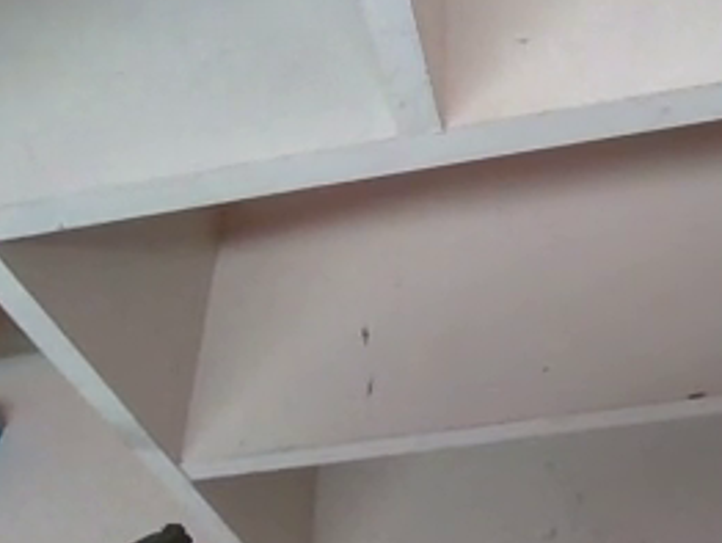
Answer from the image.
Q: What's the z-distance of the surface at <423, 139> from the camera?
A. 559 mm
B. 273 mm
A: B.
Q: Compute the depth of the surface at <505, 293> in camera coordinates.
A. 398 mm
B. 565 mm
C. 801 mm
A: A.
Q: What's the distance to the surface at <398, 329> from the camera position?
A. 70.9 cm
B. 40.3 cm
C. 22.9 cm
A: B.
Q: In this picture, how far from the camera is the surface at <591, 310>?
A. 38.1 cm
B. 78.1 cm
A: A.
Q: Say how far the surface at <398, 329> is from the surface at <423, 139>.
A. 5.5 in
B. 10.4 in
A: A.
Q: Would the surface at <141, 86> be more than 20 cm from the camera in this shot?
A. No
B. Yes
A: B.
